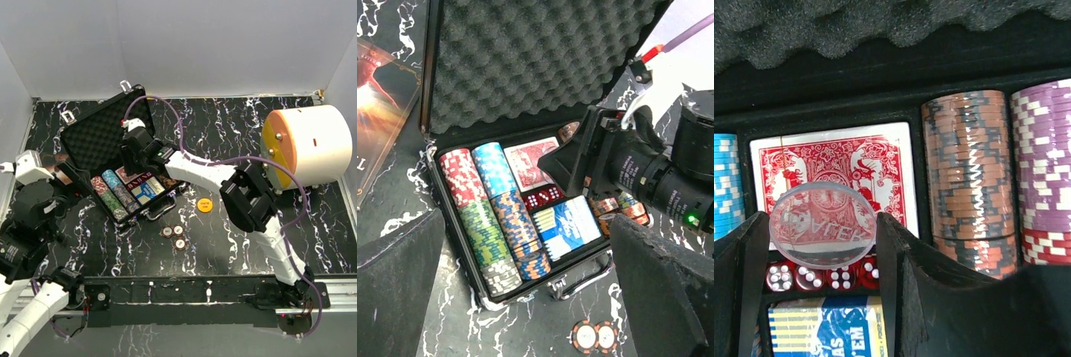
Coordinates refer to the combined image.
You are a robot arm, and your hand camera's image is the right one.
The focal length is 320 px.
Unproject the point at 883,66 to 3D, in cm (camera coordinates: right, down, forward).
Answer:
(-0.5, -5.4, 15.8)

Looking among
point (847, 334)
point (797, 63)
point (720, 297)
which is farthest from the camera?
point (847, 334)

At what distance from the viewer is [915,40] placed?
0.153 meters

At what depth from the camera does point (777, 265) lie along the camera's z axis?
0.177m

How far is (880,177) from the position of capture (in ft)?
0.576

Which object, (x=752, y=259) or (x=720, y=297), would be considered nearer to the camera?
(x=720, y=297)

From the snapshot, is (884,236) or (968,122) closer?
(884,236)

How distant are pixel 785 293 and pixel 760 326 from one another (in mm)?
82

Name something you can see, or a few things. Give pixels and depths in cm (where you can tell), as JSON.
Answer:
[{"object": "case", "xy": [836, 112], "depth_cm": 16.6}, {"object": "clear round button", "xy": [823, 212]}]

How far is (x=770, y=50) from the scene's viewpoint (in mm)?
148

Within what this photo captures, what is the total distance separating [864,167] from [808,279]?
0.071m

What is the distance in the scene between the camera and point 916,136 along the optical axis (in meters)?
0.175

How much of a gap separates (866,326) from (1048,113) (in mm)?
139

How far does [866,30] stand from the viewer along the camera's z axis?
0.473 feet

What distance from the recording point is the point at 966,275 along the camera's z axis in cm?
7.9

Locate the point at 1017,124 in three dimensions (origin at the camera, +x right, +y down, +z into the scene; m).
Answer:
(0.058, -0.026, 0.165)

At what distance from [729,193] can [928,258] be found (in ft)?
0.408

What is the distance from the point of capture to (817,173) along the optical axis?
0.575ft
